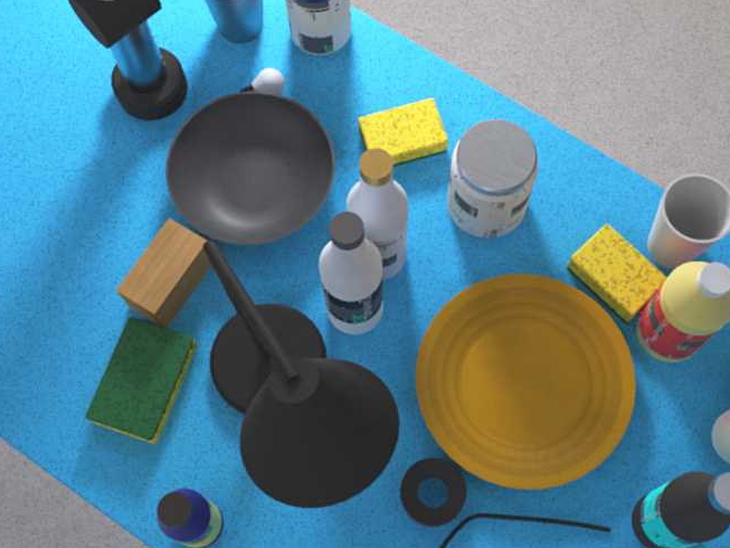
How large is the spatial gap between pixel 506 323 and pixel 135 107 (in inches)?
18.71

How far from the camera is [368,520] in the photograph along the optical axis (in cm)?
104.3

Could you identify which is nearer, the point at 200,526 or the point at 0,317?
the point at 200,526

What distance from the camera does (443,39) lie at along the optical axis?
2300mm

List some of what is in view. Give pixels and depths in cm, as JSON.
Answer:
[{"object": "jar", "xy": [492, 178], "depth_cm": 102.6}, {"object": "sponge", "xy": [406, 132], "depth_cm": 115.1}, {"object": "cup", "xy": [692, 217], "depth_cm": 110.7}]

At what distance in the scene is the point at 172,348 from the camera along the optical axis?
3.541 feet

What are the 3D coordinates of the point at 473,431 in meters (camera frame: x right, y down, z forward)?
(0.111, 0.161, 1.062)

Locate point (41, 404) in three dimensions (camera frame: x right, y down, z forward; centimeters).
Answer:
(-33.4, 13.5, 108.9)

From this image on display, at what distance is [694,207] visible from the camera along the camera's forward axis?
109.1 centimetres

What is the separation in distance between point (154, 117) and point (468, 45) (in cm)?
124.8

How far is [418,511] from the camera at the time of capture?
102.5 centimetres

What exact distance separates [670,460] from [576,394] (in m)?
0.115

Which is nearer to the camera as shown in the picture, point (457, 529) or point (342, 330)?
point (457, 529)

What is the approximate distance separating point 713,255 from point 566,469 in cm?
29.5

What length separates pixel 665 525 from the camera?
0.920 m

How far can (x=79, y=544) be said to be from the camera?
1961mm

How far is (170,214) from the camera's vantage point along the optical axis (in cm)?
115.7

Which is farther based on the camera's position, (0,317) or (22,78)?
(22,78)
